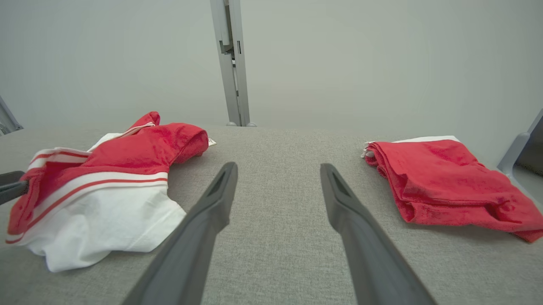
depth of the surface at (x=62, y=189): 183 mm
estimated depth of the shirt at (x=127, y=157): 221 mm
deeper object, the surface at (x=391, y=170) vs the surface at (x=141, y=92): the surface at (x=141, y=92)
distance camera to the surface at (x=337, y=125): 719 mm
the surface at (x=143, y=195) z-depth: 201 mm
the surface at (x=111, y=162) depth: 213 mm
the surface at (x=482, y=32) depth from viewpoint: 533 mm
